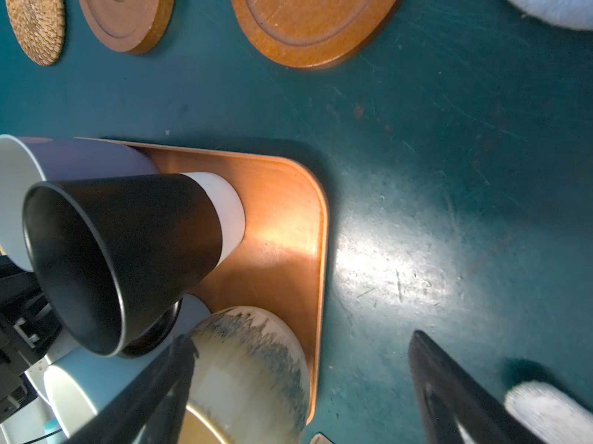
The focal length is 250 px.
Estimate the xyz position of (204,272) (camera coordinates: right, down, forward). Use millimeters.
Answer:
(-59, 30, 164)

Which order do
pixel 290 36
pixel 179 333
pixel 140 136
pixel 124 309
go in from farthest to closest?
1. pixel 140 136
2. pixel 179 333
3. pixel 290 36
4. pixel 124 309

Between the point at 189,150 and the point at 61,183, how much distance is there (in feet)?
0.299

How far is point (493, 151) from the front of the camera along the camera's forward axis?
0.403 feet

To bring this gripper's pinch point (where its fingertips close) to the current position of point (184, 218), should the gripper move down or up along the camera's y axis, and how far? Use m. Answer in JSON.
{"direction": "up", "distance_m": 0.047}

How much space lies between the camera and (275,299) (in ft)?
0.682

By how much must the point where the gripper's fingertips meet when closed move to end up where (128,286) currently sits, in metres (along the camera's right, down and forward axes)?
(-0.072, -0.018, 0.013)

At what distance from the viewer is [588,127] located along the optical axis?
4.20 inches

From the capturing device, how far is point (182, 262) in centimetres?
13.7

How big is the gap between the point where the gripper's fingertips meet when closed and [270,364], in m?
0.069

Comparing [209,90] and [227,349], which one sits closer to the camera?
[227,349]

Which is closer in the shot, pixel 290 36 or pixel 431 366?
pixel 431 366

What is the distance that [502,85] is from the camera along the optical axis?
114mm

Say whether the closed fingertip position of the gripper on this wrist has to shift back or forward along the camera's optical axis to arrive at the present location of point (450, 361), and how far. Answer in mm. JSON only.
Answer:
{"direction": "back", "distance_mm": 19}

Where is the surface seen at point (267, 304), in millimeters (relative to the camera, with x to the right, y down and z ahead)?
(-24, 64, 214)

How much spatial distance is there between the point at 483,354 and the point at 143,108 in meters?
0.306

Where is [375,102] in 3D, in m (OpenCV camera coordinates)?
(0.045, -0.064, 0.139)

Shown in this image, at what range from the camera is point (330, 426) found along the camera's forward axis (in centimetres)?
22.6

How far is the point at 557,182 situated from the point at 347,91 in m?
0.111

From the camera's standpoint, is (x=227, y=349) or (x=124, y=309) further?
(x=227, y=349)

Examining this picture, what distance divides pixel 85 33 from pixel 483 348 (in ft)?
1.297

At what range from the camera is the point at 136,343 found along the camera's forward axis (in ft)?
0.597

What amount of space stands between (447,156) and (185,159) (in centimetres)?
19.1

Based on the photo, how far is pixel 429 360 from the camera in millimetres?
83

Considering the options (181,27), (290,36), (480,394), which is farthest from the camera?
(181,27)

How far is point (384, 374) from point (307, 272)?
0.088m

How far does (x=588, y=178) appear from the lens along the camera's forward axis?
0.112 meters
